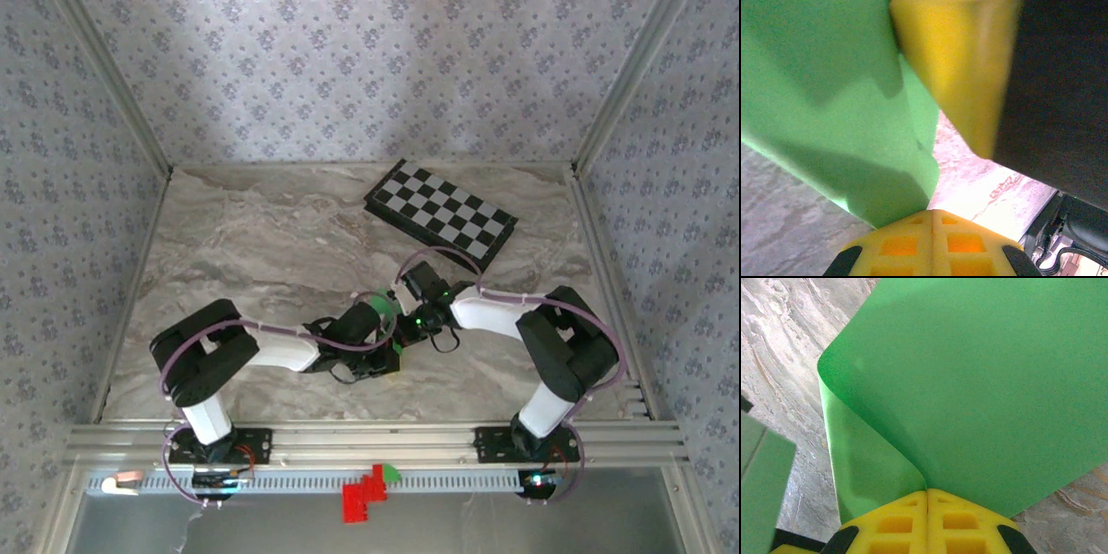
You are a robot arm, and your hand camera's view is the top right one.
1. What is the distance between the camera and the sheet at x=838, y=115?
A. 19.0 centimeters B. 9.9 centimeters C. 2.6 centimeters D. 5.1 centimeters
D
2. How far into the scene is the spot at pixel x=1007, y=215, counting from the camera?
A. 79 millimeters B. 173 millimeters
B
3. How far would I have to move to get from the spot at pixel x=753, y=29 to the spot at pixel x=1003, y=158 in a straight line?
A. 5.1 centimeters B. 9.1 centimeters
A
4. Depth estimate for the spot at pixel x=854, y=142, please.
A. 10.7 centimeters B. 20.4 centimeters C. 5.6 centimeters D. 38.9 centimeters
C
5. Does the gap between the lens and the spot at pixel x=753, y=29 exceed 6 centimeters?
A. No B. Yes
A
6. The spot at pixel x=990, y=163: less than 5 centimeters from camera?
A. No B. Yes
A
